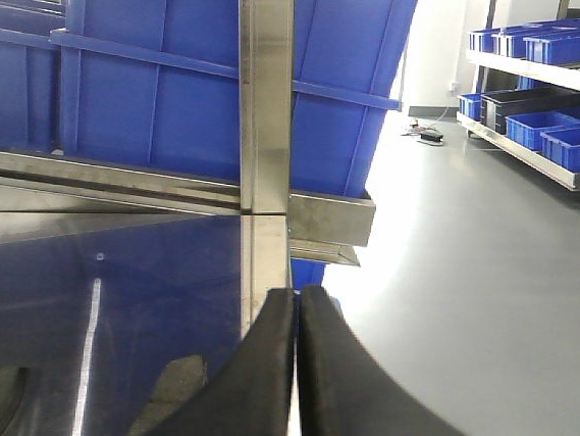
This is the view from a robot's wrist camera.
The actual distance between pixel (390, 398) and pixel (143, 138) is close to 0.704 meters.
The Euclidean distance from pixel (38, 385) to pixel (425, 351) measures 1.864 meters.
Of the two, pixel (271, 65) and pixel (38, 385), the farther is pixel (271, 65).
Pixel (390, 398) appears at a camera distance of 0.073 meters.
Pixel (458, 263) is farther from the camera than pixel (143, 138) by 2.049 meters.
Relative to pixel (425, 351), pixel (404, 252) is further back by 0.663 meters.
